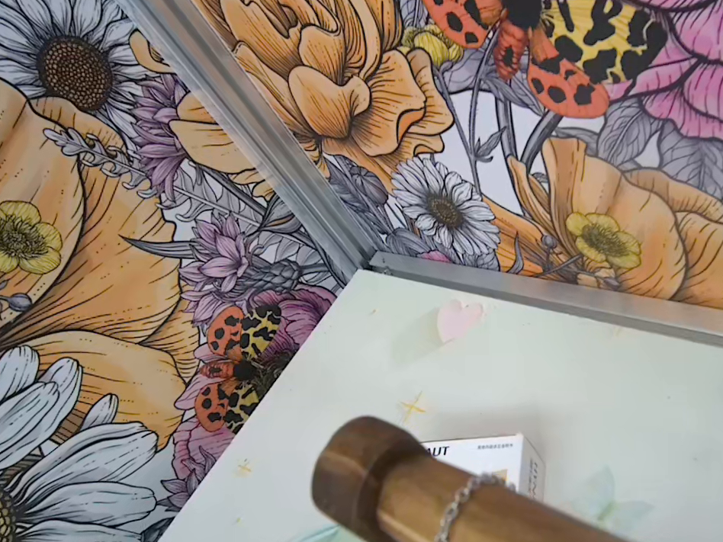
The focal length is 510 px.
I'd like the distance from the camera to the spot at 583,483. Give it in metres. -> 0.311
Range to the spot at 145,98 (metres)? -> 0.557
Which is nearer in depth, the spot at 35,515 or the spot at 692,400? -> spot at 692,400
